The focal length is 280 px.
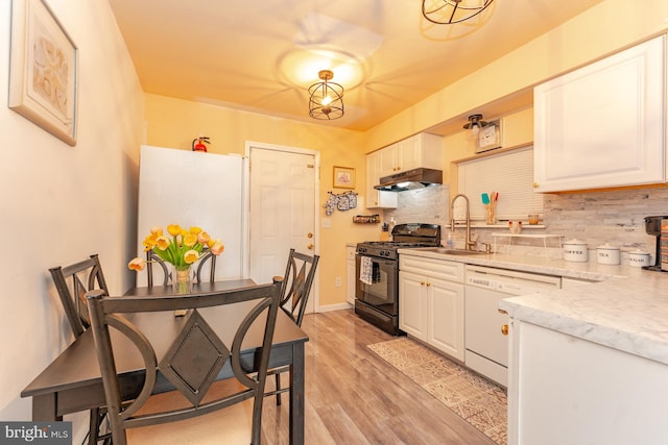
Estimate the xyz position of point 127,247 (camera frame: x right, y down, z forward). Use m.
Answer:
(-1.73, 0.21, 2.34)

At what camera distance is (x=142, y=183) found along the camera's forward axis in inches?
87.7

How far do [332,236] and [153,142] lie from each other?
2309 mm

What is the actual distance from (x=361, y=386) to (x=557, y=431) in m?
1.45

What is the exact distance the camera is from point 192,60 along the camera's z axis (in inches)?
92.6

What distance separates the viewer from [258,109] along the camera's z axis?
3.32 meters

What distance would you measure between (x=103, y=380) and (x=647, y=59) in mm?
2695

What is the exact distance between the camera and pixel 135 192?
8.50 feet

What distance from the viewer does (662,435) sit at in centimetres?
56

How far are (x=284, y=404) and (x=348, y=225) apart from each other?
248cm

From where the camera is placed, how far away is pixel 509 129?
2.54m

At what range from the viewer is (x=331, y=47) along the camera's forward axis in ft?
7.06

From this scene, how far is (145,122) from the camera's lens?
113 inches

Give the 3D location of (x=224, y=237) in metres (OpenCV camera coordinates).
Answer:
(-0.95, 0.13, 2.44)

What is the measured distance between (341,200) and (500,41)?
7.77 feet

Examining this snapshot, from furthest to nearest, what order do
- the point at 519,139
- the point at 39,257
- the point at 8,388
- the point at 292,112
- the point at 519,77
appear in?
the point at 292,112 → the point at 519,139 → the point at 519,77 → the point at 39,257 → the point at 8,388

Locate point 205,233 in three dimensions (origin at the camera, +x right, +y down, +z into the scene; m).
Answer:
(-0.62, 0.06, 1.34)

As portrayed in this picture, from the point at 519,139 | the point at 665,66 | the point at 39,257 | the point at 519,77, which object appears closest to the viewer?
the point at 39,257

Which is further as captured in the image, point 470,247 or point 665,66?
point 470,247

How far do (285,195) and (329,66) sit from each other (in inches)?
63.7

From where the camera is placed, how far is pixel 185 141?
3043 millimetres

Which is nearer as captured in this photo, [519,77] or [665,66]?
[665,66]

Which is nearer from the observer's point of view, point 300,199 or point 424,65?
point 424,65
